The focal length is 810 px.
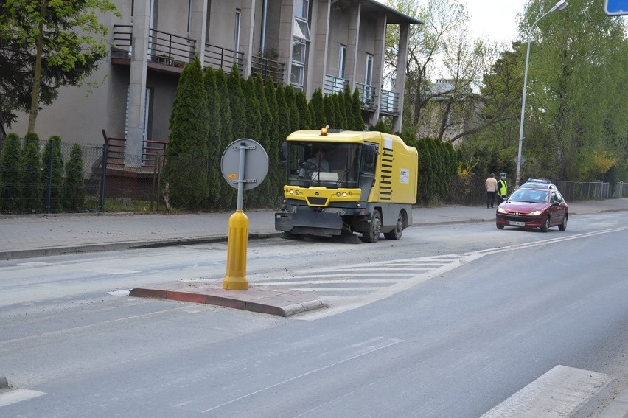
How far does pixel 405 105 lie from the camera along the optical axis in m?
63.1

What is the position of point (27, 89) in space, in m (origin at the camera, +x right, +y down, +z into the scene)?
(-8.59, -3.58, 24.33)

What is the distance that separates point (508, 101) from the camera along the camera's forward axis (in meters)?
64.3

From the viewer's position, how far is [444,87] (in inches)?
2630

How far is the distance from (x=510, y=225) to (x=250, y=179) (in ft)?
65.3

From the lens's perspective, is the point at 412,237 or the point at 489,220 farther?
the point at 489,220

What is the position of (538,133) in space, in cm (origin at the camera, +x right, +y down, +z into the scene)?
(1749, -586, 6322)

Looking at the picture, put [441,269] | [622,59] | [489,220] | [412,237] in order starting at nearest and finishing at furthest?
[441,269]
[412,237]
[489,220]
[622,59]

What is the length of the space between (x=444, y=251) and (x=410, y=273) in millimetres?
5083

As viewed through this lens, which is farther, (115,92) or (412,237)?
(115,92)

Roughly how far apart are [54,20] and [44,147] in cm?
436

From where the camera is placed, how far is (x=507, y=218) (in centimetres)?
2930

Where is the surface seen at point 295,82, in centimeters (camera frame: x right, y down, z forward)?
(-89, -595, 3831)

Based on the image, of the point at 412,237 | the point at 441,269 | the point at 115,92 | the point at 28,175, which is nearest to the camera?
the point at 441,269

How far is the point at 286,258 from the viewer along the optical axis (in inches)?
643

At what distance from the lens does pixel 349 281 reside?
12961mm

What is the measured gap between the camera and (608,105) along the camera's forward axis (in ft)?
196

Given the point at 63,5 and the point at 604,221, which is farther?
the point at 604,221

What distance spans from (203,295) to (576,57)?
173ft

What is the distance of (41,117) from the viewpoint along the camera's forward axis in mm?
28312

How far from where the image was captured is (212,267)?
14.3m

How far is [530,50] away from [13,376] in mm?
56839

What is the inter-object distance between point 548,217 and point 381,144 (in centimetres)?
1088
